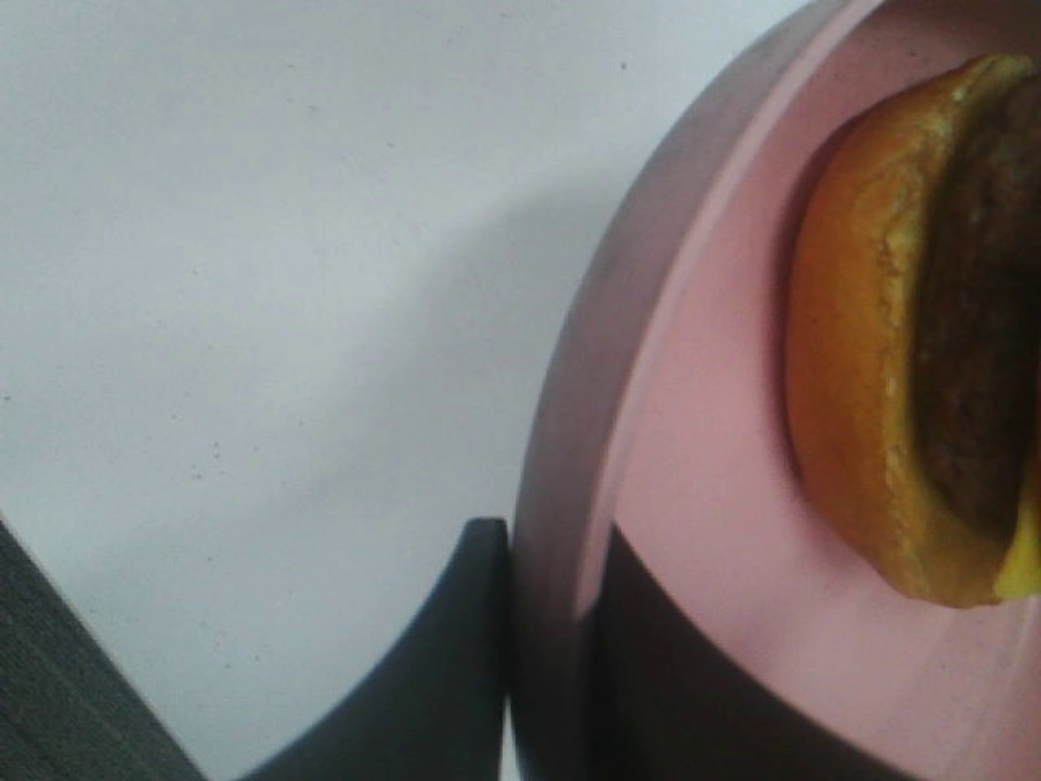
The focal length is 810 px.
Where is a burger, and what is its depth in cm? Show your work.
Position in the image: (872, 344)
Edges: (912, 88), (912, 596)
Size in pixels = 596 − 88 = 508 px
Physical size ≈ 8.9 cm
Depth = focal length × physical size ÷ size in pixels = 810 × 8.9 ÷ 508 = 14.2 cm
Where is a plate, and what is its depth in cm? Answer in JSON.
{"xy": [701, 405], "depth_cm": 14.2}
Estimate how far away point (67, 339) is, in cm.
18.8
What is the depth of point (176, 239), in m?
0.198
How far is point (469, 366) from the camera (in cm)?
25.9
